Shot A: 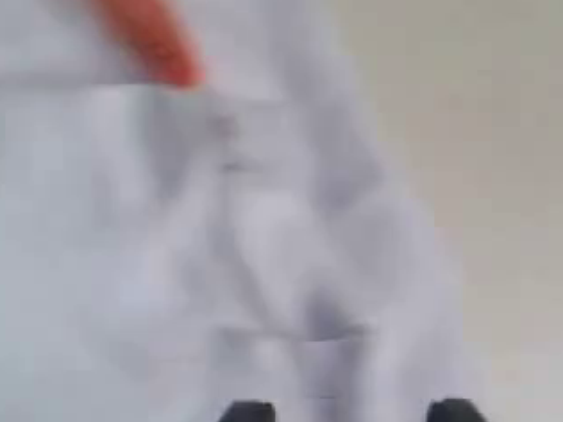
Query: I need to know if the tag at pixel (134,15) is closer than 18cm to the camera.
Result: No.
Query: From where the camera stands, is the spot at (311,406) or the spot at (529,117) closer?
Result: The spot at (311,406).
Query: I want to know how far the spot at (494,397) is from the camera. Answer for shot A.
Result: ~30.0cm.
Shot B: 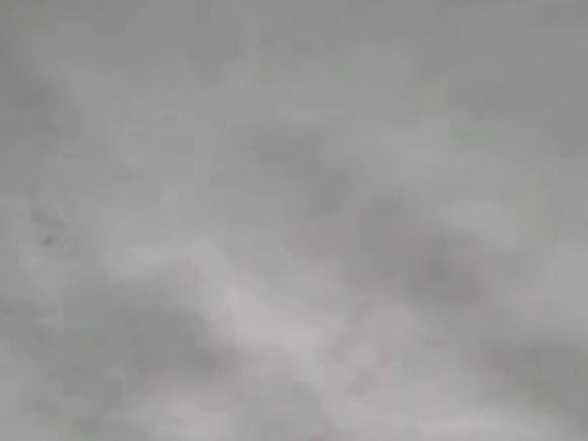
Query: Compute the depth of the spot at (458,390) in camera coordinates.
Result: ~11.8cm.
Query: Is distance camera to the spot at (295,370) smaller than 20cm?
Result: Yes.
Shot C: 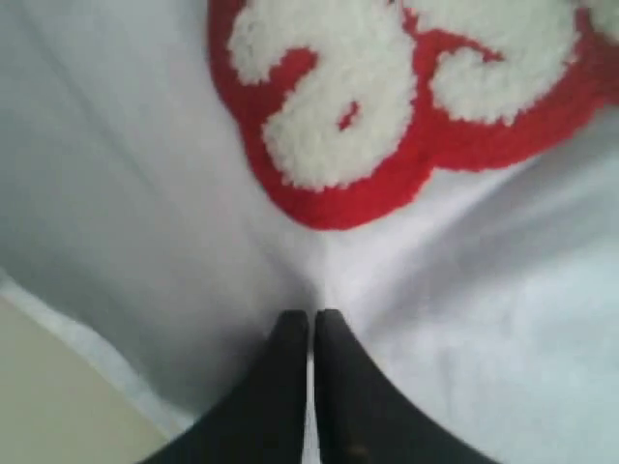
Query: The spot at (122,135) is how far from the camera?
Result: ~10.9cm.
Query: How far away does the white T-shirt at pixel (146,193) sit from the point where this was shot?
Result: ~11.2cm.
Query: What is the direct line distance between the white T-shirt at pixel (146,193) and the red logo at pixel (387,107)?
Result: ~5.9cm.
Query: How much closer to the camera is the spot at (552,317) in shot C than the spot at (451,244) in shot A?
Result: 18.8cm.
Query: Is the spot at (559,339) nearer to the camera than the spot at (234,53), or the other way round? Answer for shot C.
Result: The spot at (234,53).
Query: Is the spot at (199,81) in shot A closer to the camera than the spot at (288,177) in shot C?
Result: No.
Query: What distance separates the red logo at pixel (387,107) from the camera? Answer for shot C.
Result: ~10.6cm.
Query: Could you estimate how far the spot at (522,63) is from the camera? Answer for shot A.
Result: ~35.2cm.
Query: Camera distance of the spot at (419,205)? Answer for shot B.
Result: ~11.5cm.
